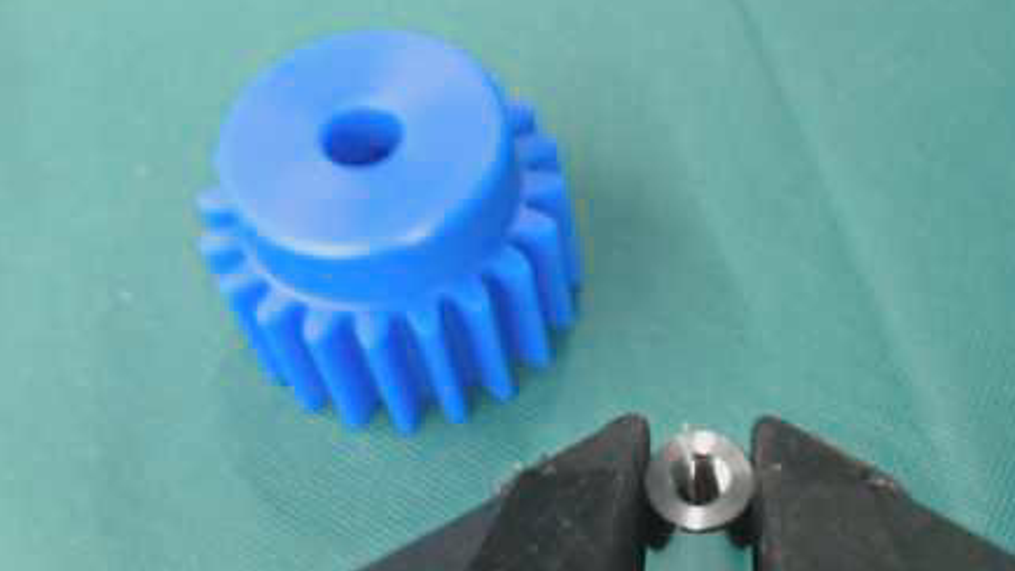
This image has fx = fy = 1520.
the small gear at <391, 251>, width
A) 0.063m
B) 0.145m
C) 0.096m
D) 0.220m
A
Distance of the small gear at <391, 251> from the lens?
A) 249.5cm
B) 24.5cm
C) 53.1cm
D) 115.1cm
B
